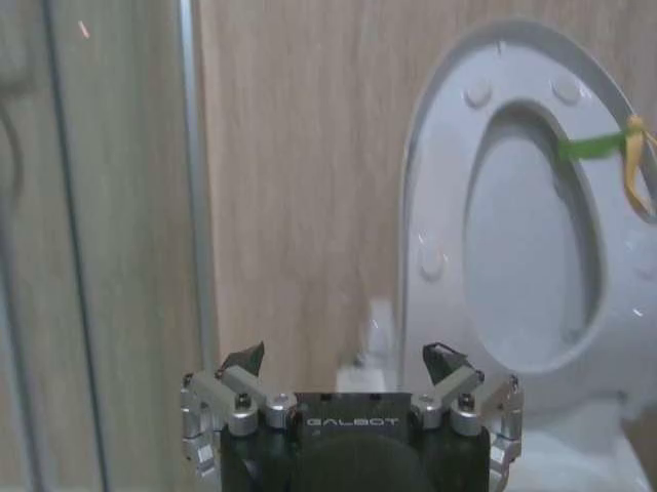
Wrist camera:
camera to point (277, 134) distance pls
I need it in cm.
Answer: 77.6
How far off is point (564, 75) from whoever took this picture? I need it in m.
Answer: 0.519
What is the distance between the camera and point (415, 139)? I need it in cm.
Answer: 53.0
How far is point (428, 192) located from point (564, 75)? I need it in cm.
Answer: 25.9
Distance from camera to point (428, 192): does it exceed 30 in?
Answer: no
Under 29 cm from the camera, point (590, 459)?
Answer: no
